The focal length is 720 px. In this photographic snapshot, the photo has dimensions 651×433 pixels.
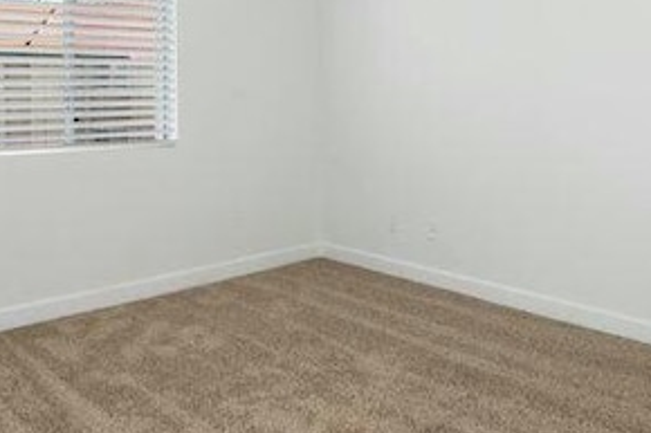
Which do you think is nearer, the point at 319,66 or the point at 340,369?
the point at 340,369

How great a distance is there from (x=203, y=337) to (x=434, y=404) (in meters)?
1.32

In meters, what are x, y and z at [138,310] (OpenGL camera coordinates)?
(-1.02, -0.49, -4.18)

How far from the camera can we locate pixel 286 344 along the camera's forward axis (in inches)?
142

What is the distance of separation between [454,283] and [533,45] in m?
1.51

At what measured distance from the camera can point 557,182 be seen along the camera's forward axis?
3758 millimetres

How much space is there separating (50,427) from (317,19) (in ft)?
10.5

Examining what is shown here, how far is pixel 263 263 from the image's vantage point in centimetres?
496

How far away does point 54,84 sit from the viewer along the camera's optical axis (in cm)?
400

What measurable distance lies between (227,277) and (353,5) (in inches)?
78.1

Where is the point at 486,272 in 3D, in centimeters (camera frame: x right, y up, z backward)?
(95, -32, -422)

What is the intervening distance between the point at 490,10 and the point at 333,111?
149 cm

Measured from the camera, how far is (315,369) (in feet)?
10.9

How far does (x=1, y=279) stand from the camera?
3899 mm

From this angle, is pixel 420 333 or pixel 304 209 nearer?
pixel 420 333

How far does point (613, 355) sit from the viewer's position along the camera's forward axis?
11.0ft

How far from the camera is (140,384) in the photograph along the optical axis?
321 cm

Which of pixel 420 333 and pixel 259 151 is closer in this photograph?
pixel 420 333

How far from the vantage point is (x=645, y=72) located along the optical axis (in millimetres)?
3295

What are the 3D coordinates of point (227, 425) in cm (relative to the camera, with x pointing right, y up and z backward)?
(-35, -75, -283)

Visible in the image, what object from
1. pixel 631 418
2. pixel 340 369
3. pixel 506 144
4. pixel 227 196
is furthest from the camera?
pixel 227 196

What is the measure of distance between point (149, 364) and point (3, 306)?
1.00 meters

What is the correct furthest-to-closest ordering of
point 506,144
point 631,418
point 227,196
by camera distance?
point 227,196 → point 506,144 → point 631,418
